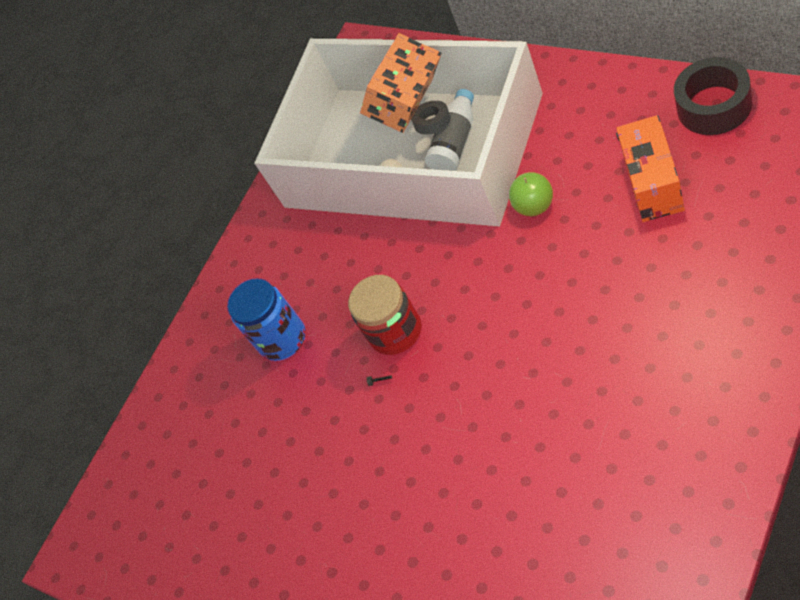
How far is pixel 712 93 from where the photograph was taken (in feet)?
5.609

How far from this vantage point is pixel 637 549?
138.4 centimetres

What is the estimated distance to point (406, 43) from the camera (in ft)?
5.800

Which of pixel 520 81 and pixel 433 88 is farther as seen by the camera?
pixel 433 88

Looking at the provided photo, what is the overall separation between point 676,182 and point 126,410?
35.22 inches

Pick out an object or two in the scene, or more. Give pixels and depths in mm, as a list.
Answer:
- bottle [452,134]: 1764 mm
- box [651,168]: 1583 mm

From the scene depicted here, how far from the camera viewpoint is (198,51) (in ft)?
10.526

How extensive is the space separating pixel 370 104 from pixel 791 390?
0.746m

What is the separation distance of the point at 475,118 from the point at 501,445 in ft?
1.914

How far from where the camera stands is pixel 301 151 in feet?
6.148

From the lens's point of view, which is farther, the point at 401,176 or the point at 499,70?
the point at 499,70

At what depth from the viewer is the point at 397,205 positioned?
1.747 metres

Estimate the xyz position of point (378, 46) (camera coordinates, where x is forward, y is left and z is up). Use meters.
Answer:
(1.825, 0.035, 0.411)

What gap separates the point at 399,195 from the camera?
1719mm

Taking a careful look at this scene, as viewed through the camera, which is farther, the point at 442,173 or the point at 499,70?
the point at 499,70

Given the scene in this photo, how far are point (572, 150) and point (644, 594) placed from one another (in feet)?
2.297

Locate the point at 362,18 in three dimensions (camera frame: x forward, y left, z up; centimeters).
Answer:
(306.1, 10.2, 76.5)

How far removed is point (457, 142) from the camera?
1764 mm
